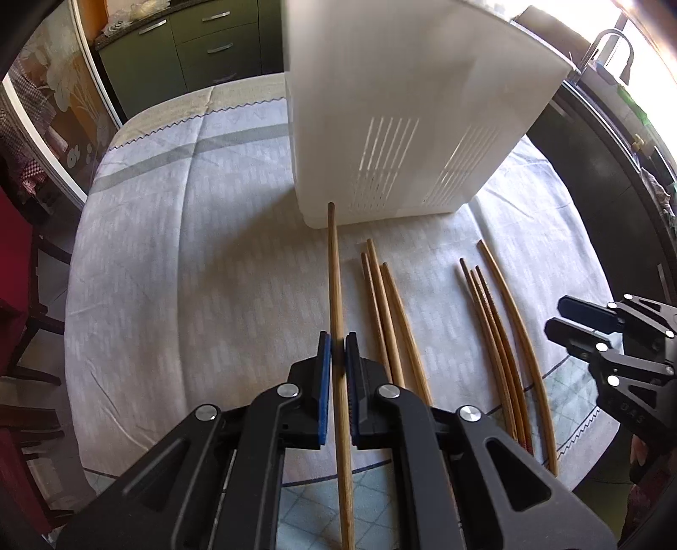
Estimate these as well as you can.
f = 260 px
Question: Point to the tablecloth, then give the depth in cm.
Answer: (191, 254), 17 cm

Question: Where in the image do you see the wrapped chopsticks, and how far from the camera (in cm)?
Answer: No wrapped chopsticks in view, so I can't say.

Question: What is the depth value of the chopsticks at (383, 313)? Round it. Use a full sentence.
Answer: Measured from the camera, the chopsticks at (383, 313) are 16 cm away.

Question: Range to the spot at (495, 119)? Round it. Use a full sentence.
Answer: The picture puts the spot at (495, 119) at a depth of 10 cm.

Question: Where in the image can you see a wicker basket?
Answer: There isn't a wicker basket in this view.

